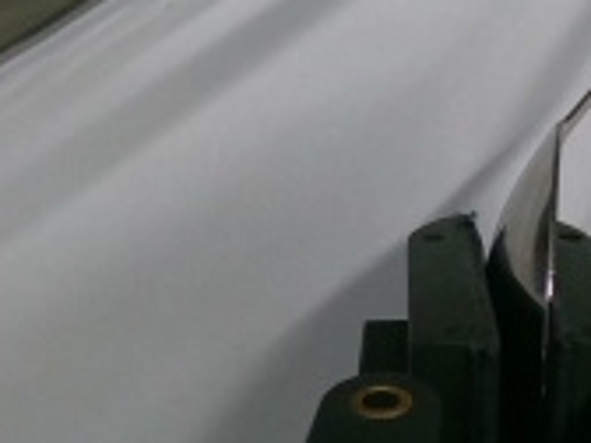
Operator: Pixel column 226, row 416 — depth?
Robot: 11.0 centimetres
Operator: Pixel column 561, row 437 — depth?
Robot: 7.2 centimetres
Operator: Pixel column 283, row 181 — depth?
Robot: 12.9 centimetres
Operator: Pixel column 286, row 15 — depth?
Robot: 14.7 centimetres
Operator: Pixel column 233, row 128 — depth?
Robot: 13.5 centimetres
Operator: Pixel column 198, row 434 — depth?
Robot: 11.0 centimetres
